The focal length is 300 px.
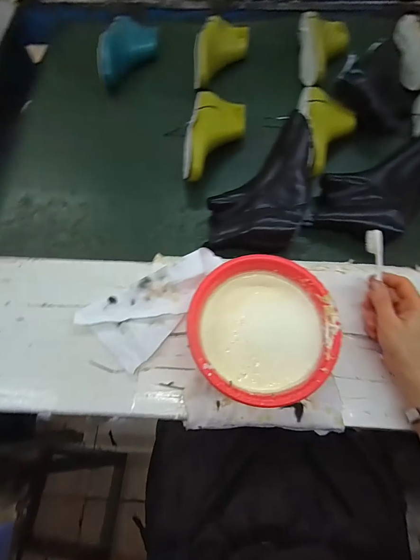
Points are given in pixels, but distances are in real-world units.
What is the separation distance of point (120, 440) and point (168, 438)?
0.72 metres

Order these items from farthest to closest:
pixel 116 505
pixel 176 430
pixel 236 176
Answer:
pixel 116 505
pixel 236 176
pixel 176 430

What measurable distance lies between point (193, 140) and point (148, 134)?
0.26 meters

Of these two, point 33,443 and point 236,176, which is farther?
point 33,443

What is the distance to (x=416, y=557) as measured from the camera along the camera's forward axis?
1.791ft

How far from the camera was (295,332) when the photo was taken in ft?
1.34

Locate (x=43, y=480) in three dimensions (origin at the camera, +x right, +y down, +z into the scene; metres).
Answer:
(-0.557, 0.671, 1.014)

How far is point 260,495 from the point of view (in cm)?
40.6

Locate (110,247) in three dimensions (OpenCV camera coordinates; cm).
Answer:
(-18.8, -6.1, 57.4)

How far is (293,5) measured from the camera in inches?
30.65

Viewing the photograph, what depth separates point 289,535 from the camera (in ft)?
1.23

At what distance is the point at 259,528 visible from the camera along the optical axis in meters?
0.38

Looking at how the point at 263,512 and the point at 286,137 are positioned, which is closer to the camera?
the point at 263,512

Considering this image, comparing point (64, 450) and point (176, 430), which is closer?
point (176, 430)

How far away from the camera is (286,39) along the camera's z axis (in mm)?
792

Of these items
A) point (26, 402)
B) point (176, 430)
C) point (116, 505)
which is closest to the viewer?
point (26, 402)

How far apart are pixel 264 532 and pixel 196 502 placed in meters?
0.09

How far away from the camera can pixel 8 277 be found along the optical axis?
0.49 metres

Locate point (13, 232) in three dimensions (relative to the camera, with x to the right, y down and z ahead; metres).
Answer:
(-0.380, -0.091, 0.585)

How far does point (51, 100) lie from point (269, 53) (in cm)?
57.0

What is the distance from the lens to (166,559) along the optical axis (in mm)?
390

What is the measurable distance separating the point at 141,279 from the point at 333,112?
18.97 inches

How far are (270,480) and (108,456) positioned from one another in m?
0.84
